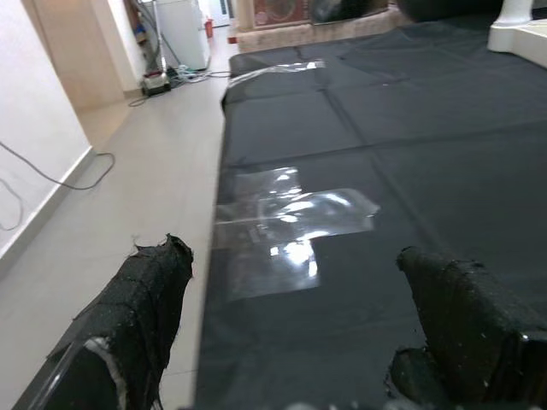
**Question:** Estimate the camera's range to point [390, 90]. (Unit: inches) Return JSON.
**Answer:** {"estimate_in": 19.0}

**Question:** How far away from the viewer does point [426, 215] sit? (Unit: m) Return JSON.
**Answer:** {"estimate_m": 0.258}

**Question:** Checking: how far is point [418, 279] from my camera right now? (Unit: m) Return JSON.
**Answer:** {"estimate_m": 0.094}

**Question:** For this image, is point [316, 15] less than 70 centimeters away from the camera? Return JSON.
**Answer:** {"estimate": false}

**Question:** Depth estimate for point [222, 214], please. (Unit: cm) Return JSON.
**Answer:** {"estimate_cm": 30.1}

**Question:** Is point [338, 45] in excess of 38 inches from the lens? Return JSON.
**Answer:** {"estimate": false}

